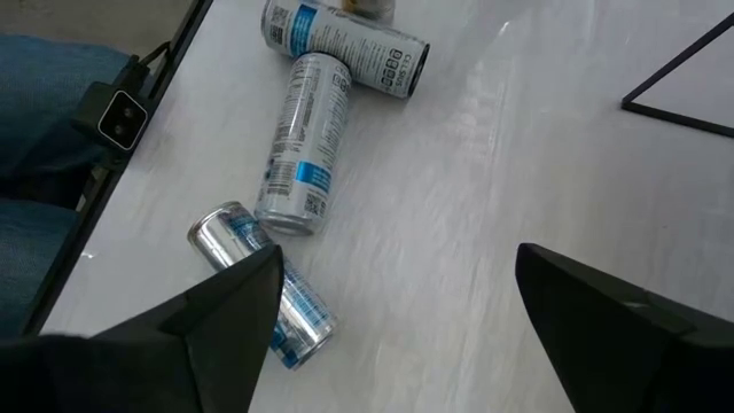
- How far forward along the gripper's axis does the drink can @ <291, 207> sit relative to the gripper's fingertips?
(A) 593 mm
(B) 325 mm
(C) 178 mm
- (C)
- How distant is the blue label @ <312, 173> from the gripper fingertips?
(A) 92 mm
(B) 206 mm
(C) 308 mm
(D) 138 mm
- (B)
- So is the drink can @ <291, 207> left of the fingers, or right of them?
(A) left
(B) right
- (A)
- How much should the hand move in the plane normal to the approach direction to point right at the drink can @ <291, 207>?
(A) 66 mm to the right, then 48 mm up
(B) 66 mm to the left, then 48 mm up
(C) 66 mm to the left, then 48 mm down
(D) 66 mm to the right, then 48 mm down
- (C)
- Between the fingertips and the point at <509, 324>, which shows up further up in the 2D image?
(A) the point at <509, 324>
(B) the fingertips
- (B)
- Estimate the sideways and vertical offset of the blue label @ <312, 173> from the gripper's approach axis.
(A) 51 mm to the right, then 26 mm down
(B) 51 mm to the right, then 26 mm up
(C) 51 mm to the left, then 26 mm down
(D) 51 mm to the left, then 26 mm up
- (C)
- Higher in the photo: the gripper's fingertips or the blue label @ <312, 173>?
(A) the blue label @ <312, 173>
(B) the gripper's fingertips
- (A)
